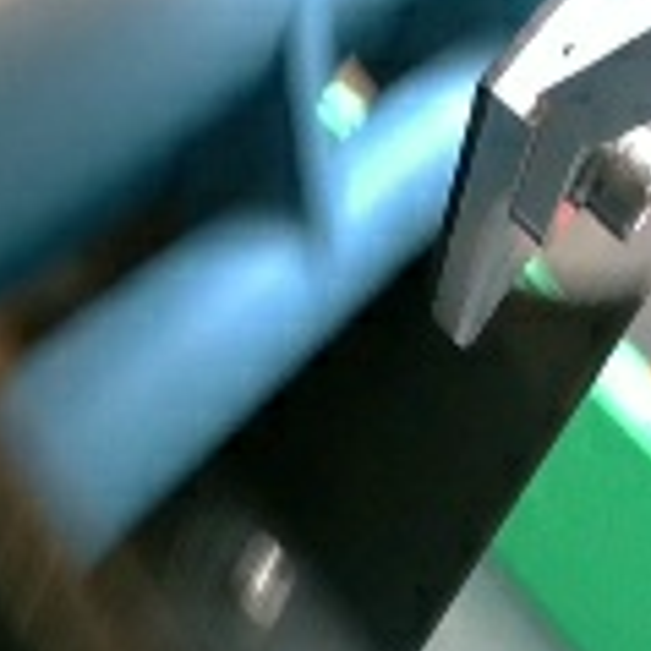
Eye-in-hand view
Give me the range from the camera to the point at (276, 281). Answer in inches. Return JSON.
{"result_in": 4.3}
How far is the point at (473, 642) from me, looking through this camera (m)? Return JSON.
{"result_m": 0.215}
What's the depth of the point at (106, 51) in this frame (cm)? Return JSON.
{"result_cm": 8.6}
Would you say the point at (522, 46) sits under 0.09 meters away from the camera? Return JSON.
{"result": false}
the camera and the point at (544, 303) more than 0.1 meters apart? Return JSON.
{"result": true}
